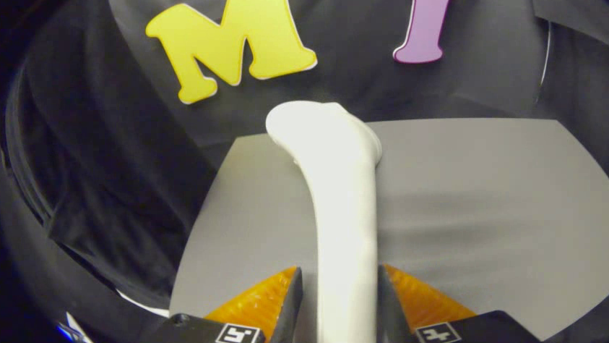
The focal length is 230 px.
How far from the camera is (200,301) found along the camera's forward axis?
5.47 inches

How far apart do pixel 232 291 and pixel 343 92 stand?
545mm

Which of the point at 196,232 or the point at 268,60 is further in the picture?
the point at 268,60

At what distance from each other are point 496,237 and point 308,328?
151 millimetres

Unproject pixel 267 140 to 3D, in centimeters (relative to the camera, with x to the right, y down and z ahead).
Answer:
(-4.6, -4.4, 28.2)

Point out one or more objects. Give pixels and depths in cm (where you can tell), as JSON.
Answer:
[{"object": "white garment steamer", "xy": [342, 217]}, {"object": "flat grey cloth", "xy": [495, 203], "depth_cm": 14.1}]

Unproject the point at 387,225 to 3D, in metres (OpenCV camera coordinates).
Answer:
(0.059, 0.045, 0.158)

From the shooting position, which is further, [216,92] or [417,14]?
[216,92]

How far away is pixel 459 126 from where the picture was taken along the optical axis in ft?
0.749

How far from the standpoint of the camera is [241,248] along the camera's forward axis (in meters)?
0.171

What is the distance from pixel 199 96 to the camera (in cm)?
53.0

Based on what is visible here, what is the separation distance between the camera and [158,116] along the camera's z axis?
16.7 cm

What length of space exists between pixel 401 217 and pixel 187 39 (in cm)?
58.0

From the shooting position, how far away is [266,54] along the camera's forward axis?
45.0 centimetres

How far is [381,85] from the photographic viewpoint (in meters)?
0.535

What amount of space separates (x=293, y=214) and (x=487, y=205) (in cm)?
16.1

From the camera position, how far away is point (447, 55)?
16.98 inches
